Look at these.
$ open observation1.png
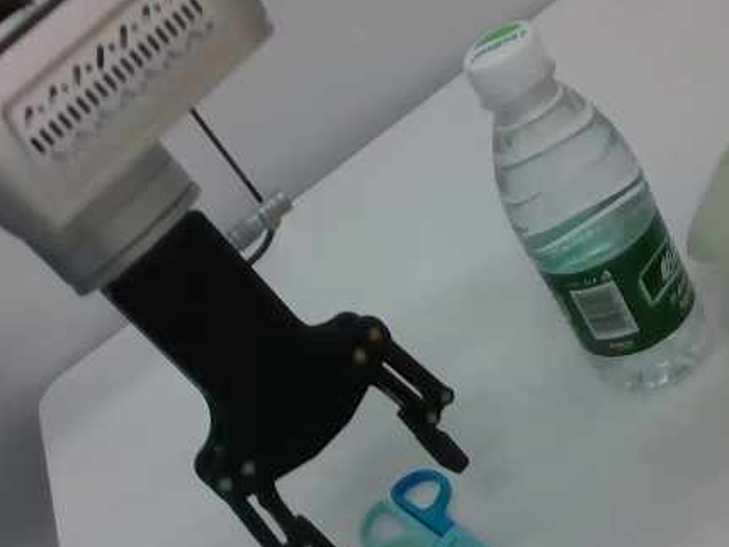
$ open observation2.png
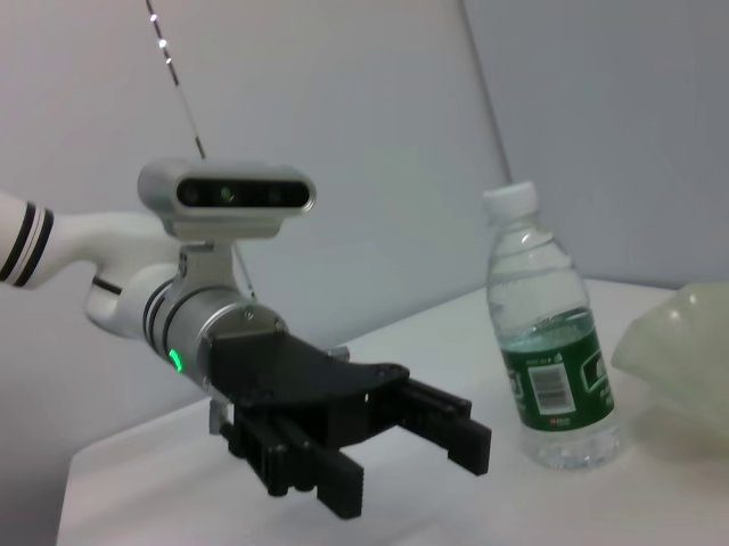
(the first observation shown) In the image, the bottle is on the right.
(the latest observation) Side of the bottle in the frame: right.
